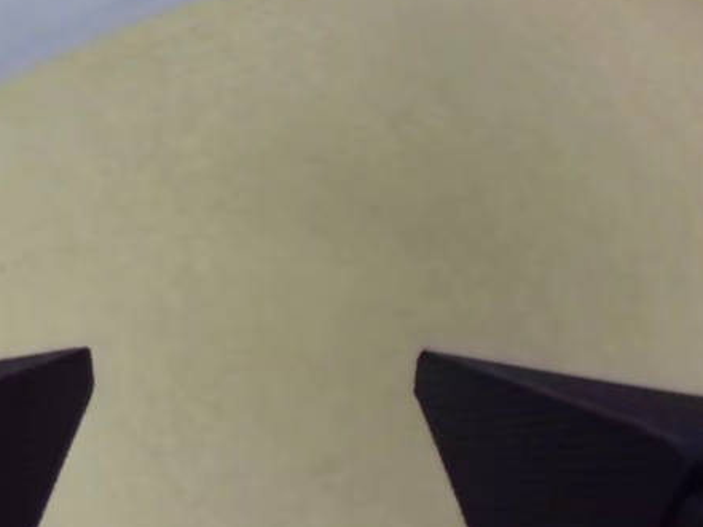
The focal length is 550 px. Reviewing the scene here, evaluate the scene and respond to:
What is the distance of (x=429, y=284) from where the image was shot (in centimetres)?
28.1

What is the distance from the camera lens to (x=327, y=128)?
1.034 feet

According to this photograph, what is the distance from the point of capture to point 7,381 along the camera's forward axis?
6.9 centimetres

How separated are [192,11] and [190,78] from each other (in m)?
0.067

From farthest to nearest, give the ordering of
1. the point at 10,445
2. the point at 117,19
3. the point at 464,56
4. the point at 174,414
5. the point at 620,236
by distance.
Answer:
1. the point at 117,19
2. the point at 464,56
3. the point at 620,236
4. the point at 174,414
5. the point at 10,445

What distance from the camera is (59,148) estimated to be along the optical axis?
300 mm

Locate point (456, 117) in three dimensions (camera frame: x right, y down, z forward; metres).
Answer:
(0.066, -0.088, 0.324)

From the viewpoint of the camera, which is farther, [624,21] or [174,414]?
[624,21]

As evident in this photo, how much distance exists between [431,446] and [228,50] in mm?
270

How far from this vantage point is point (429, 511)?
236 millimetres

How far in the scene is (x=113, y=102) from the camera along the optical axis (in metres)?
0.315

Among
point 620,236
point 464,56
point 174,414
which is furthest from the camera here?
point 464,56

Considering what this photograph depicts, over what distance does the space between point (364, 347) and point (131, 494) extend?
133 mm

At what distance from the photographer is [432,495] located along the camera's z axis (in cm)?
23.9

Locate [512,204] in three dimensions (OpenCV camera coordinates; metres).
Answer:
(0.092, -0.032, 0.303)

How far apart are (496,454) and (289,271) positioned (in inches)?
8.05

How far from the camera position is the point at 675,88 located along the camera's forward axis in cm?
35.3

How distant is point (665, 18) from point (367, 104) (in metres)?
0.298

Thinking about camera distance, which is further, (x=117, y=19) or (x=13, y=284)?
(x=117, y=19)

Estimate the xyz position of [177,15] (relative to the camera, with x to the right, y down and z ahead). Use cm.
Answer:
(-11.9, -17.8, 34.9)

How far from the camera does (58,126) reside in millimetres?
306

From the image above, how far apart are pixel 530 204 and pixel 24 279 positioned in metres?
0.288

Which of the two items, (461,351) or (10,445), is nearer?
(10,445)
